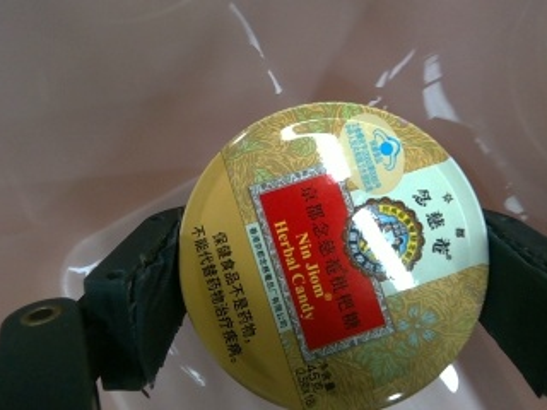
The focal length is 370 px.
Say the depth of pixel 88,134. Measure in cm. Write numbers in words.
Seventeen centimetres
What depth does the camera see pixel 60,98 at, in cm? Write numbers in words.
Seventeen centimetres
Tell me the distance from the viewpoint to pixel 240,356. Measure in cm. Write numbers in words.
Eight centimetres
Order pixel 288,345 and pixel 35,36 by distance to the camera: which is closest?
Pixel 288,345
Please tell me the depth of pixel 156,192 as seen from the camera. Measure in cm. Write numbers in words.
Seventeen centimetres
